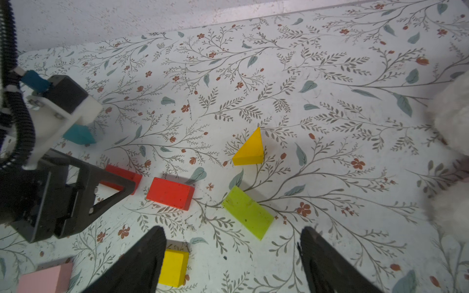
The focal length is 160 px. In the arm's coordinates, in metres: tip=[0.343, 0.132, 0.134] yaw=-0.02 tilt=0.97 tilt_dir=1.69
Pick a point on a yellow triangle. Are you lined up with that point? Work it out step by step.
Yellow triangle: at (250, 149)
Going straight down, the gripper lands at: (253, 238)
Offset right in the image: about 0.004 m
Offset up in the image: about 0.096 m
Image right, in the arm's axes = (cos(yaw), sin(yaw)) = (cos(-0.02), sin(-0.02)) = (1.000, -0.020)
Image up, in the arm's axes = (-sin(yaw), cos(yaw)) = (0.020, 1.000)
Move = offset right * image right + offset up * image up = 0.004 * (1.000, -0.020) + 0.096 * (0.020, 1.000) = (0.006, 0.096) m
Goal = tip + move = (0.343, 0.132) + (0.006, 0.096) = (0.349, 0.228) m
Length of the move = sqrt(0.006^2 + 0.096^2) = 0.096 m
Lined up (within 0.02 m)? 0.096 >= 0.02, so no
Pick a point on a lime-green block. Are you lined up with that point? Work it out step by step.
Lime-green block: at (247, 211)
Going straight down, the gripper lands at: (253, 238)
Offset right in the image: about -0.005 m
Offset up in the image: about 0.026 m
Image right, in the arm's axes = (cos(yaw), sin(yaw)) = (cos(-0.02), sin(-0.02)) = (1.000, -0.020)
Image up, in the arm's axes = (-sin(yaw), cos(yaw)) = (0.020, 1.000)
Move = offset right * image right + offset up * image up = -0.005 * (1.000, -0.020) + 0.026 * (0.020, 1.000) = (-0.004, 0.026) m
Goal = tip + move = (0.343, 0.132) + (-0.004, 0.026) = (0.339, 0.158) m
Length of the move = sqrt((-0.004)^2 + 0.026^2) = 0.026 m
Lined up (within 0.02 m)? 0.026 >= 0.02, so no
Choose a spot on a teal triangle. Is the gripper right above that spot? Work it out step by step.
Teal triangle: at (78, 134)
Going straight down, the gripper lands at: (253, 238)
Offset right in the image: about -0.293 m
Offset up in the image: about 0.147 m
Image right, in the arm's axes = (cos(yaw), sin(yaw)) = (cos(-0.02), sin(-0.02)) = (1.000, -0.020)
Image up, in the arm's axes = (-sin(yaw), cos(yaw)) = (0.020, 1.000)
Move = offset right * image right + offset up * image up = -0.293 * (1.000, -0.020) + 0.147 * (0.020, 1.000) = (-0.290, 0.153) m
Goal = tip + move = (0.343, 0.132) + (-0.290, 0.153) = (0.053, 0.285) m
Length of the move = sqrt((-0.290)^2 + 0.153^2) = 0.328 m
Lined up (within 0.02 m)? 0.328 >= 0.02, so no
